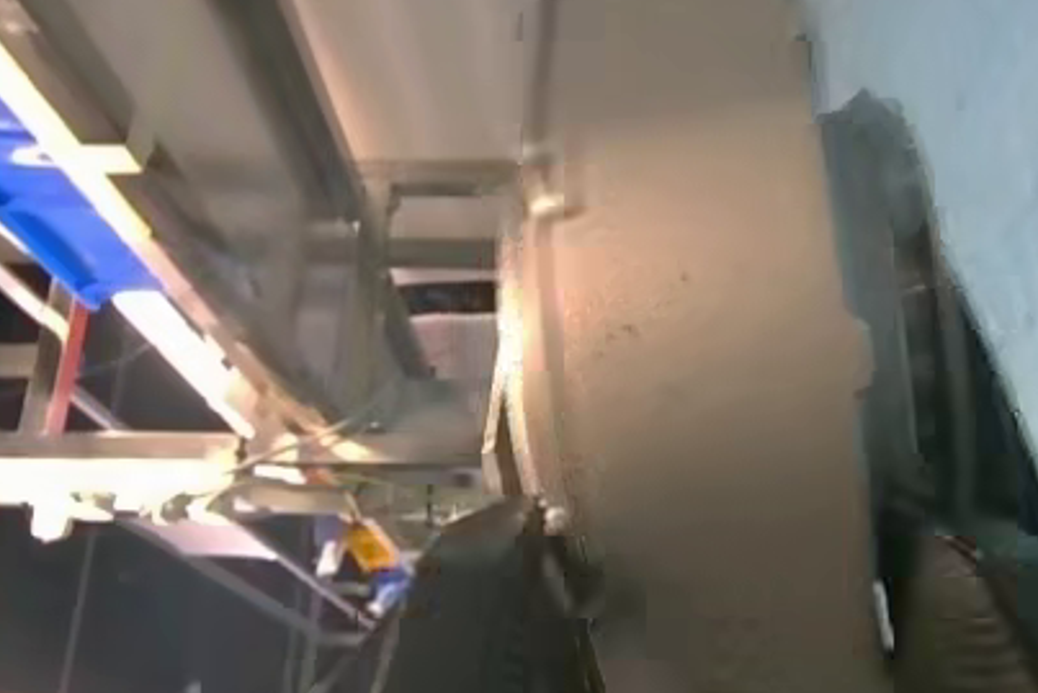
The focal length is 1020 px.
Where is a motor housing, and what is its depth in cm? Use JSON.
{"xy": [681, 436], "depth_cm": 8.7}
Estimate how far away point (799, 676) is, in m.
0.093
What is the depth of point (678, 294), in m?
0.087
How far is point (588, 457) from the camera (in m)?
0.089
